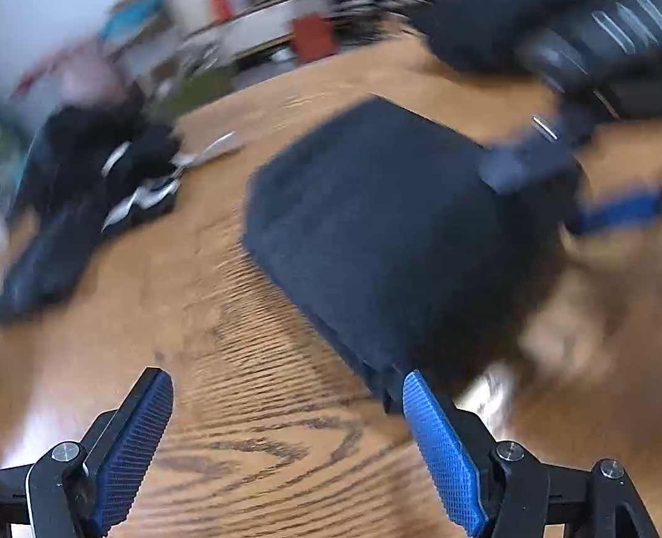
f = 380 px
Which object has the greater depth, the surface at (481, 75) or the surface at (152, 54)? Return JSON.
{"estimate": "surface at (152, 54)"}
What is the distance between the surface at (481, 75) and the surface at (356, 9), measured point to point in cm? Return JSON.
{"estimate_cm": 186.7}
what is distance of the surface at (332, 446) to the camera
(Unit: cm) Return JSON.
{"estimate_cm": 16.8}
